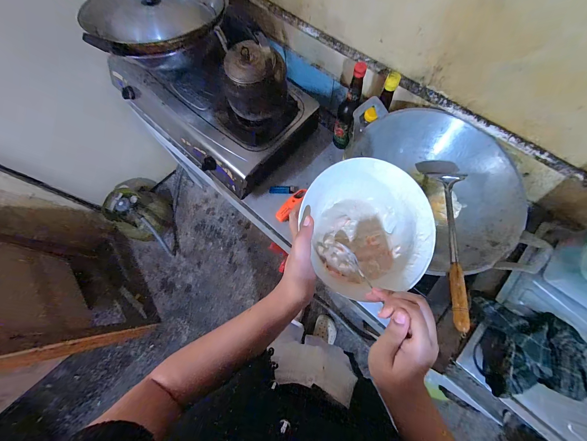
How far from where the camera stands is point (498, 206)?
570 mm

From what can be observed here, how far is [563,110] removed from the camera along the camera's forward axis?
0.466 m

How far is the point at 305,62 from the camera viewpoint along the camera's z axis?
0.804 m

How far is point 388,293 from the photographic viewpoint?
278 mm

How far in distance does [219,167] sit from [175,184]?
0.828 meters

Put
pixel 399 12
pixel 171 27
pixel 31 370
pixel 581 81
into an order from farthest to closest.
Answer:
pixel 31 370, pixel 171 27, pixel 399 12, pixel 581 81

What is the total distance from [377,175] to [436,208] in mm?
365

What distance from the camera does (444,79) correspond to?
0.565 meters

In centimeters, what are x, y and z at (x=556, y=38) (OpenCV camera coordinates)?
(43.3, -29.9, 41.2)

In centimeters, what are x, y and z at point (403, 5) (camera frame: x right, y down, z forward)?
(24.0, -46.9, 54.6)

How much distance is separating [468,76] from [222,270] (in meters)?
1.232

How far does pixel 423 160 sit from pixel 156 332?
4.454ft

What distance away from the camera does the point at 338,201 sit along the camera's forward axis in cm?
38.4

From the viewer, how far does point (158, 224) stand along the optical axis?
1241 millimetres

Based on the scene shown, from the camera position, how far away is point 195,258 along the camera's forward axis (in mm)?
1340

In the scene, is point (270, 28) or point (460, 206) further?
point (270, 28)

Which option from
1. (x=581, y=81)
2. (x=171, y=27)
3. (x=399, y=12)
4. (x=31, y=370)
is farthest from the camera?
(x=31, y=370)

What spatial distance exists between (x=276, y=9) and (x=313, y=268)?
0.829 m

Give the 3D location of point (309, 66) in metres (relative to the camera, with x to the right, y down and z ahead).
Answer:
(0.052, -0.493, 0.804)

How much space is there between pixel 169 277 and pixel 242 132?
3.086 ft

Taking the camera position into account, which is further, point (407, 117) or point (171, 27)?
point (171, 27)

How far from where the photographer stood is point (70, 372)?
1.094 meters
